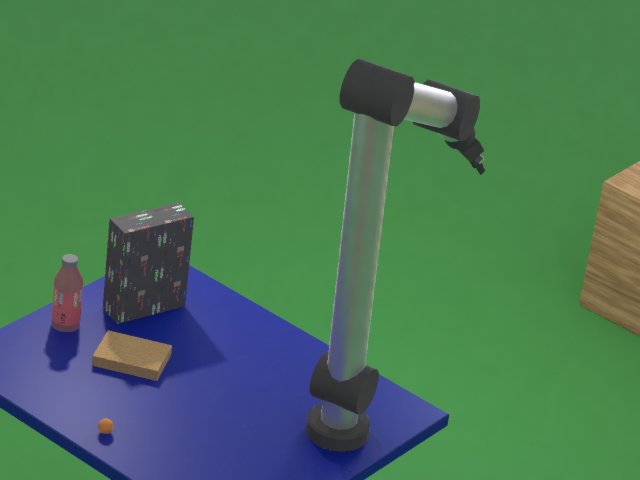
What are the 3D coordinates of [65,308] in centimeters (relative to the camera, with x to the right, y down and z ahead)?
(-48.8, 13.1, 469.9)

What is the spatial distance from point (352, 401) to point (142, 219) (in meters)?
0.588

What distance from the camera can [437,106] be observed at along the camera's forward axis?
171.24 inches

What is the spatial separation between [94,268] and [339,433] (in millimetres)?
1802

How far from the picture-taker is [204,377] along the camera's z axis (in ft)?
15.264

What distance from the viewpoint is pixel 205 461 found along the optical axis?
4.432 meters

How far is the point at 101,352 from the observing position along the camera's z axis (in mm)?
4643

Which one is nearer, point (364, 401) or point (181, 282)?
point (364, 401)

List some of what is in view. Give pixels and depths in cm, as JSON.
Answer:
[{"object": "bottle", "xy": [67, 295], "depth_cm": 468.3}]

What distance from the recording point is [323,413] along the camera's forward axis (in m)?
4.506

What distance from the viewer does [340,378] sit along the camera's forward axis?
4.438m

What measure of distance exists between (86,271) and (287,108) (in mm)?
1066

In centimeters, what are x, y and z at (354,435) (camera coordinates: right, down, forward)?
(6.3, 35.8, 449.1)

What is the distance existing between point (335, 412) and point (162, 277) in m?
0.507

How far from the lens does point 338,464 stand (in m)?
4.468

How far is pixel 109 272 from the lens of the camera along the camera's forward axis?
4.751 meters

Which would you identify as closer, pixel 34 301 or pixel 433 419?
pixel 433 419
